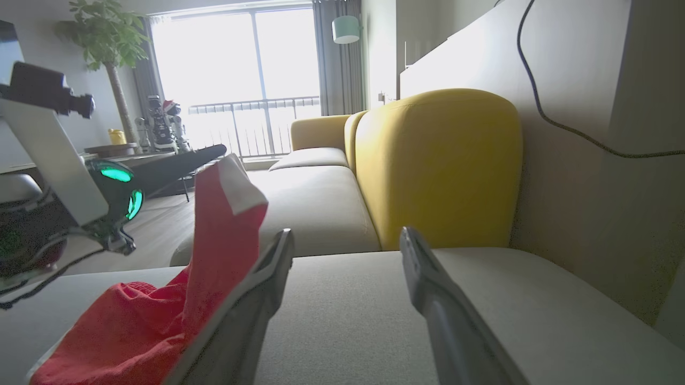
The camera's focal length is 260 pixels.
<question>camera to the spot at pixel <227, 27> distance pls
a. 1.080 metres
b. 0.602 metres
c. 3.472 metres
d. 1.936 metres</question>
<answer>c</answer>
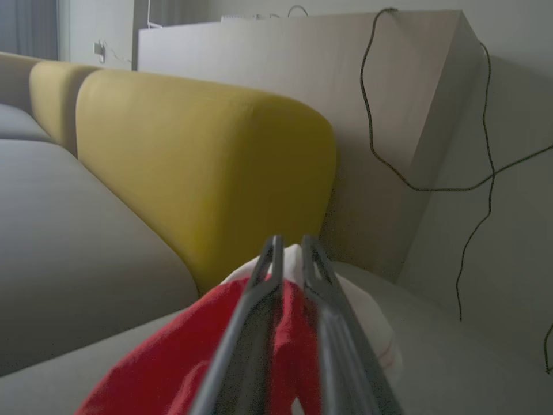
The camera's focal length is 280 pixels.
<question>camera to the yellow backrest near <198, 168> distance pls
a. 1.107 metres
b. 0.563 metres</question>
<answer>b</answer>
